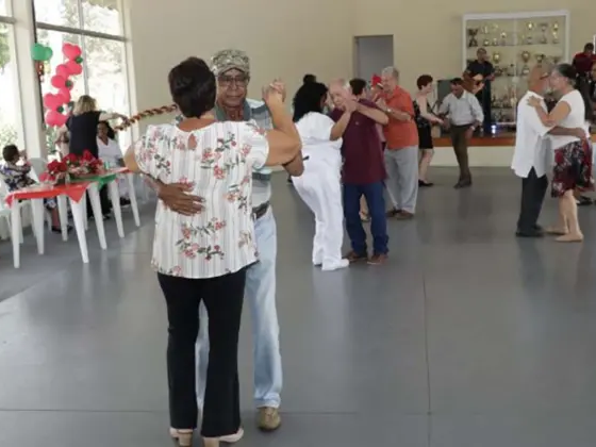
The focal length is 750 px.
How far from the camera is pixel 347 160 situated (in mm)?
5668

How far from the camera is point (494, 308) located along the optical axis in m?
4.59

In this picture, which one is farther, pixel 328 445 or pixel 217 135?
pixel 328 445

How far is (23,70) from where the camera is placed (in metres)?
8.49

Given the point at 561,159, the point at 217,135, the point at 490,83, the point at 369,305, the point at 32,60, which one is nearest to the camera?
the point at 217,135

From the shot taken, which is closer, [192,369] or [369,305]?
[192,369]

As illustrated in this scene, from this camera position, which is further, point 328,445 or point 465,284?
point 465,284

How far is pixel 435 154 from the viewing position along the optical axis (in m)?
13.3

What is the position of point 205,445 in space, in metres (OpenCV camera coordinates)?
(-0.34, 0.82, 2.76)

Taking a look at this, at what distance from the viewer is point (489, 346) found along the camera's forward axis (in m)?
3.91

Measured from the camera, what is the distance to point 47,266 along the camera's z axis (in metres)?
6.37

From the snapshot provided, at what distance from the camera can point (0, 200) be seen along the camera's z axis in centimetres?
743

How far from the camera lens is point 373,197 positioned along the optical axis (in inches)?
225

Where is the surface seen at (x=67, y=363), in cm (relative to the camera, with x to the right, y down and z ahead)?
(-120, 73, 391)

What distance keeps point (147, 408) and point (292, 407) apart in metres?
0.64

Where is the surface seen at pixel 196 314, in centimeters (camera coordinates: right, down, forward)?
(-36, 32, 263)

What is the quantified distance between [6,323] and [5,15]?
4.76m

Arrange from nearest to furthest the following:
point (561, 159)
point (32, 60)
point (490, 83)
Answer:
point (561, 159) < point (32, 60) < point (490, 83)

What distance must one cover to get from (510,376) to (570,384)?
0.27 meters

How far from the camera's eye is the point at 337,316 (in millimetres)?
4529

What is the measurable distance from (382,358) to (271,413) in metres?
0.95

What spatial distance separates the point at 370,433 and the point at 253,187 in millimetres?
1088

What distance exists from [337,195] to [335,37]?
956 cm
